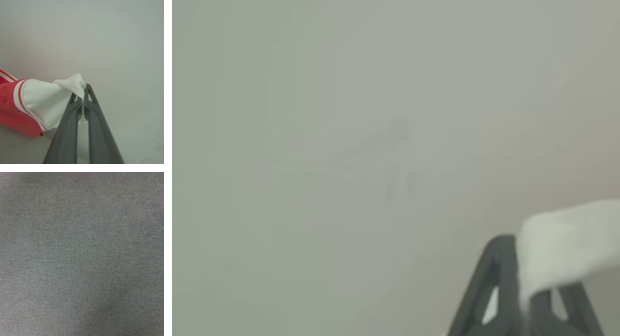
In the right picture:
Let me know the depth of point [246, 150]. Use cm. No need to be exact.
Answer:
It's roughly 30 centimetres from the lens.
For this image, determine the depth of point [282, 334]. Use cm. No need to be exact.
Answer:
About 34 centimetres.
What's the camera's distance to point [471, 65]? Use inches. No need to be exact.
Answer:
11 inches.
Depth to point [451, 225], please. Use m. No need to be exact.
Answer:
The camera is 0.32 metres from point [451, 225].
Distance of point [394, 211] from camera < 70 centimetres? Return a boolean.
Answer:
true
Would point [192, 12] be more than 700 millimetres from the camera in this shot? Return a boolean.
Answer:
false
